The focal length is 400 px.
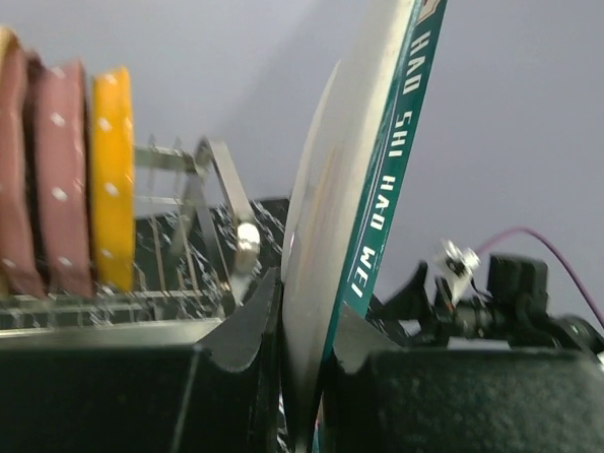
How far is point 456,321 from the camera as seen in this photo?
0.514m

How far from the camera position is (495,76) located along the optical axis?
0.761m

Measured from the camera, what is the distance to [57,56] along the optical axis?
57.2 cm

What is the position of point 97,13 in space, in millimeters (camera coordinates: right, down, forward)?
(-292, -305, 565)

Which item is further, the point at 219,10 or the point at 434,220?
the point at 434,220

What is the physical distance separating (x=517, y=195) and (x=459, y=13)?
38.4cm

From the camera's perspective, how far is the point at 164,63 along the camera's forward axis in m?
0.678

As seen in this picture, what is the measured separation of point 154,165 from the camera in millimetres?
481

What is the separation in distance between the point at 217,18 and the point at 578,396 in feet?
2.507

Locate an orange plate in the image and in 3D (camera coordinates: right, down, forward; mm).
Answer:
[114,174], at (-124, -35, 261)

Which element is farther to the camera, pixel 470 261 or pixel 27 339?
pixel 470 261

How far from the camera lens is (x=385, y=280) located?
1011mm

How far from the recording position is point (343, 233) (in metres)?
0.081

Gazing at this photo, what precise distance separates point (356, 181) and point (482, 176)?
819mm

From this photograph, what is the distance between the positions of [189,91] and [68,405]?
2.581ft

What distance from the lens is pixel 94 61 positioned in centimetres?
60.7

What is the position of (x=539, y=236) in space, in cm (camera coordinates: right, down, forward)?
(44.6, 1.8, 73.2)

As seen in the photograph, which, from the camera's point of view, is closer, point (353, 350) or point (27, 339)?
point (353, 350)
